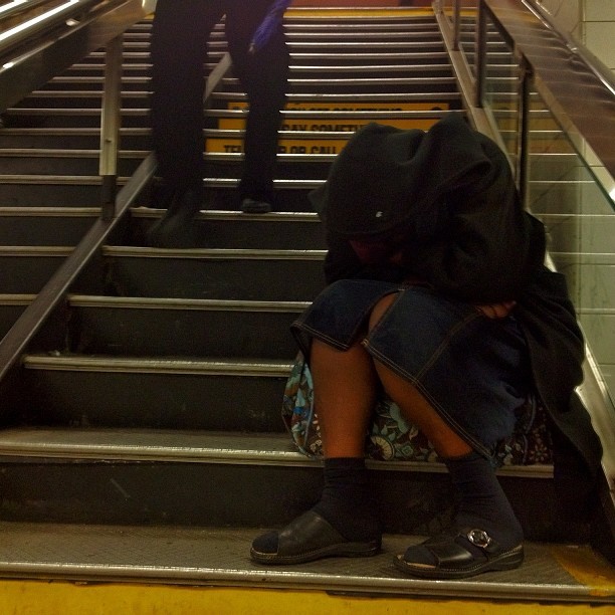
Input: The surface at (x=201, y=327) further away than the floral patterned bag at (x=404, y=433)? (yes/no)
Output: yes
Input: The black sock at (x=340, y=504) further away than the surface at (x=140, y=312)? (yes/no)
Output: no
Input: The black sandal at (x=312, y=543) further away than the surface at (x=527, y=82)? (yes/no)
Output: no
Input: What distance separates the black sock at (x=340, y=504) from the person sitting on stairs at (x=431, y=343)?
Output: ~13.3 in
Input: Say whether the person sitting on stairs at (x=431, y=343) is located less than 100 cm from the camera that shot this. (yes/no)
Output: no
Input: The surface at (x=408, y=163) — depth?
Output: It's 83.7 in away.
